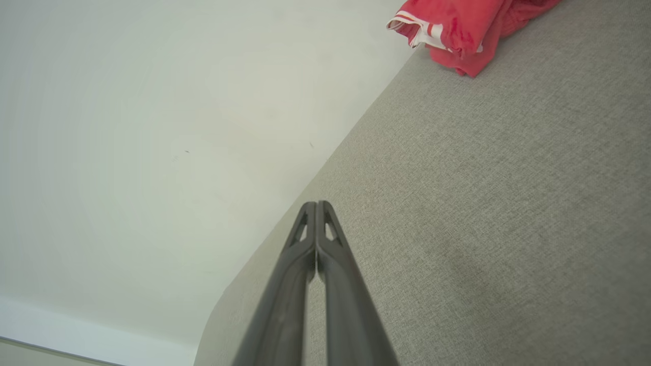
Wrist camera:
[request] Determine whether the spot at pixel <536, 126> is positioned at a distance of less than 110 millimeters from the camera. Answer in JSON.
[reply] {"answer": false}
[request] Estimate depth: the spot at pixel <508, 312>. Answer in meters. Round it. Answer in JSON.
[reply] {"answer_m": 0.13}
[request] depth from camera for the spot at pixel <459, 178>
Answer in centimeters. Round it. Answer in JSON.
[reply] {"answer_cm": 20}
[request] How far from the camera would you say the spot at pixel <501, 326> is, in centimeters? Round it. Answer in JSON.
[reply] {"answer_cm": 13}
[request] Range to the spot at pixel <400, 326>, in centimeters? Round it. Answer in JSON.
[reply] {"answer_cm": 18}
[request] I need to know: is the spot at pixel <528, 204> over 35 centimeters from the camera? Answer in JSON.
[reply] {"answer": false}
